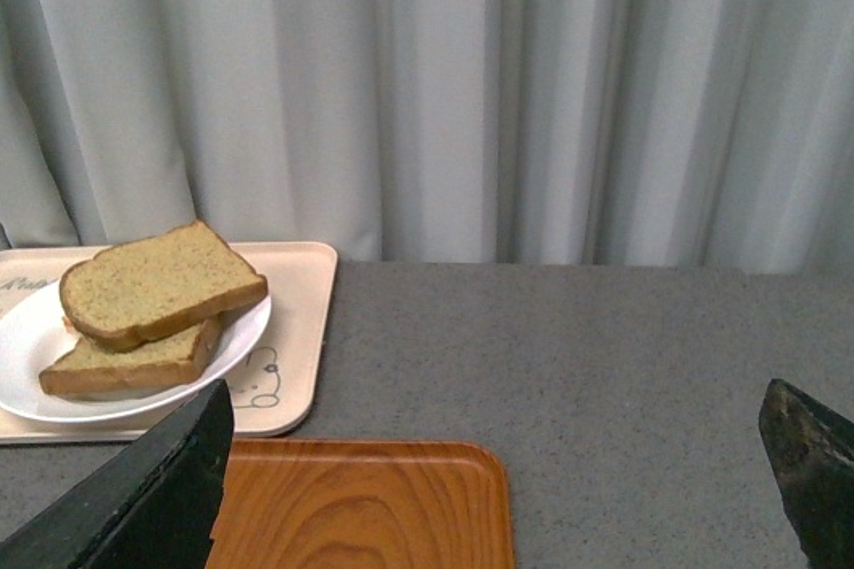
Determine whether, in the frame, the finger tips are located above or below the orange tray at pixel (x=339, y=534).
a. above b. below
a

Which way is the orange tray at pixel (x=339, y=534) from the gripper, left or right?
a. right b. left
b

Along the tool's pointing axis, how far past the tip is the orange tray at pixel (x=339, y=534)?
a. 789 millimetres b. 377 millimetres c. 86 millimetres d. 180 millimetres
d

